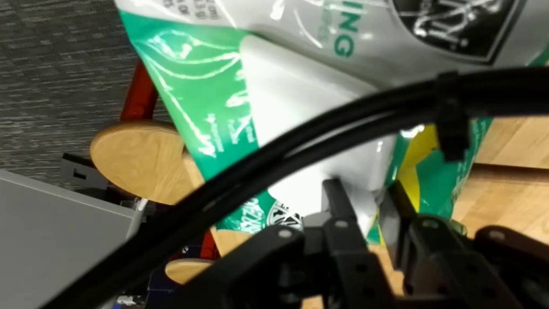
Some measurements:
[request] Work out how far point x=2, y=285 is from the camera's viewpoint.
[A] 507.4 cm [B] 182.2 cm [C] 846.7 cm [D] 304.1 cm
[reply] [B] 182.2 cm
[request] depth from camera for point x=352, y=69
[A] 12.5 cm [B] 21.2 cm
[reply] [A] 12.5 cm
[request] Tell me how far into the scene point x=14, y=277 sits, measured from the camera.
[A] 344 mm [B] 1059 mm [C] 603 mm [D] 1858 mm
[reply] [D] 1858 mm
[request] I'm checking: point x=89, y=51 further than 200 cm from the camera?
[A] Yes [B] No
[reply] [B] No
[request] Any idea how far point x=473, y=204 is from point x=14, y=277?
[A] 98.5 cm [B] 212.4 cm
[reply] [B] 212.4 cm
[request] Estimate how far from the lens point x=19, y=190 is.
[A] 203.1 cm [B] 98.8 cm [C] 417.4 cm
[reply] [A] 203.1 cm
